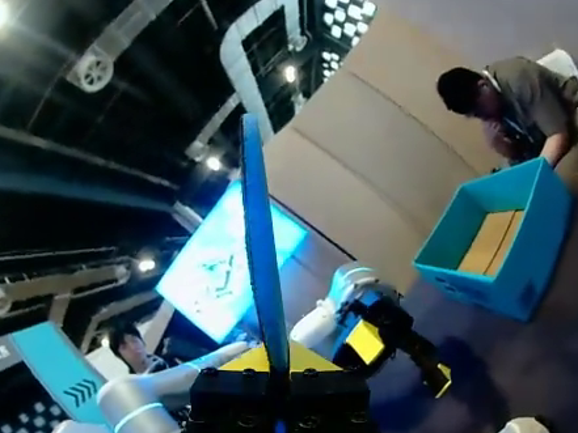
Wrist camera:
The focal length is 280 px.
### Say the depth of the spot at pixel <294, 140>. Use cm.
I'd say 227 centimeters.

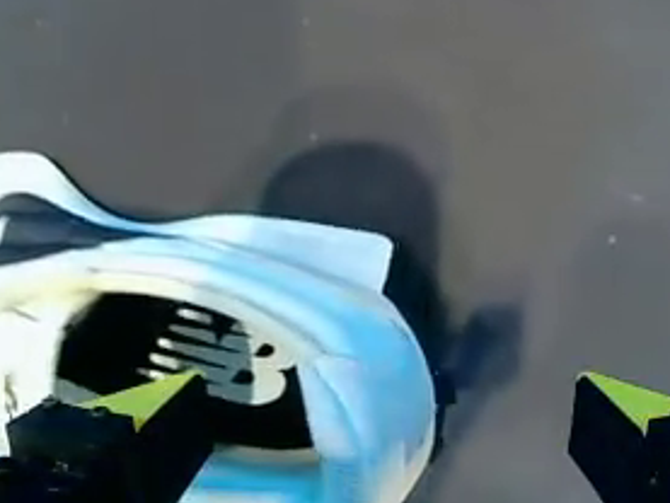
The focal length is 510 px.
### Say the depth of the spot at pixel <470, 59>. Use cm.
I'd say 19 centimeters.

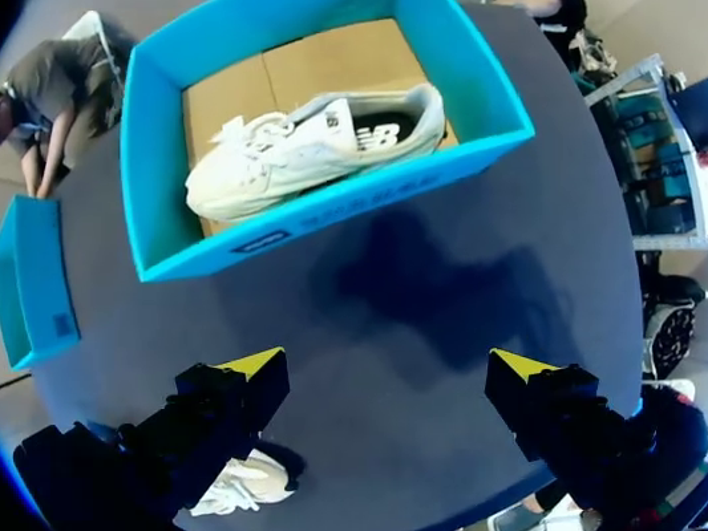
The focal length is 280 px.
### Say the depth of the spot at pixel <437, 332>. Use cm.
I'd say 34 centimeters.

